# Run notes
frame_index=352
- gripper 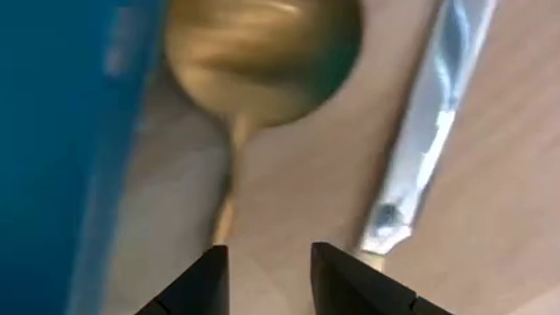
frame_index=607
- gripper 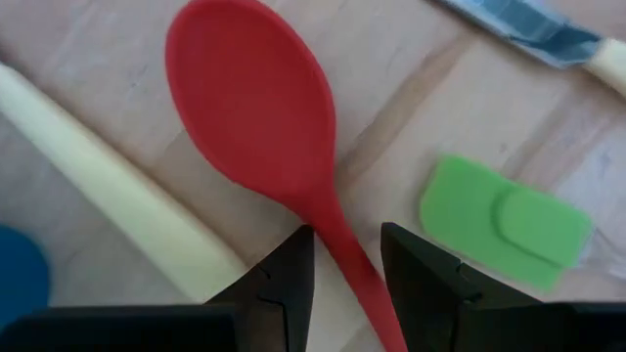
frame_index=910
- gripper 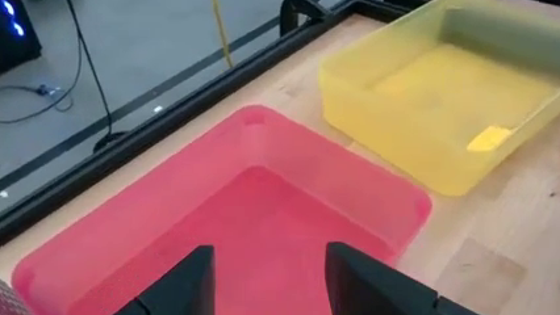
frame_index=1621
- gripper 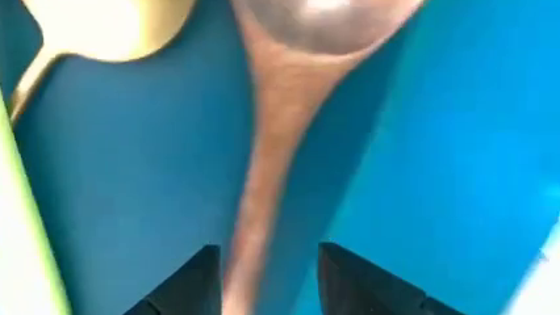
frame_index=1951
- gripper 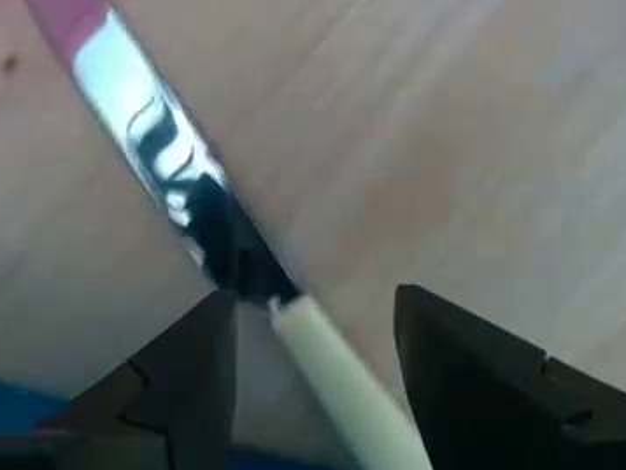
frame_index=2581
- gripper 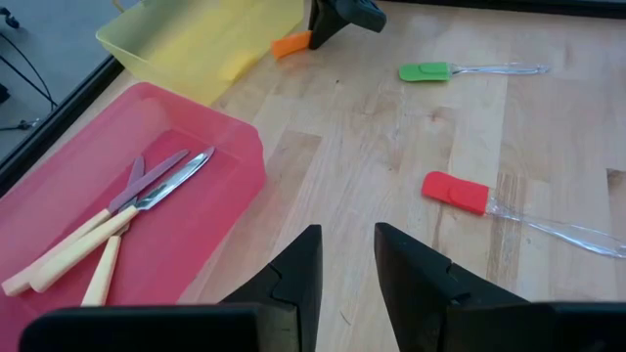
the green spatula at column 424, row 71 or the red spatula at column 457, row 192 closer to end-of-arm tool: The red spatula
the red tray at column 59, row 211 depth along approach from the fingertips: 8.1 inches
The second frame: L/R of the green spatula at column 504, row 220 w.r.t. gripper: Right
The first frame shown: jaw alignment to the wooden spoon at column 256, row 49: 0.1 inches left, then 2.0 inches up
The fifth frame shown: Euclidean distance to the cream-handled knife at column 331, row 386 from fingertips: 1.1 inches
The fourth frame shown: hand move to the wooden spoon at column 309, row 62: 0.5 inches right, then 1.9 inches up, then 0.8 inches forward
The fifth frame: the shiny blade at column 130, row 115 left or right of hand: Left
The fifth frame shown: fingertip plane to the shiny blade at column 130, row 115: 1.0 inches
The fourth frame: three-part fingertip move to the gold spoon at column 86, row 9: 1.9 inches left, then 2.4 inches up, then 1.1 inches forward
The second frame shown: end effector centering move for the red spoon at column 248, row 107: 1.2 inches left, then 1.7 inches up
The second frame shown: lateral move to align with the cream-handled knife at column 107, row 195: 2.8 inches left
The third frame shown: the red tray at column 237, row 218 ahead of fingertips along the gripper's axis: 10.3 inches
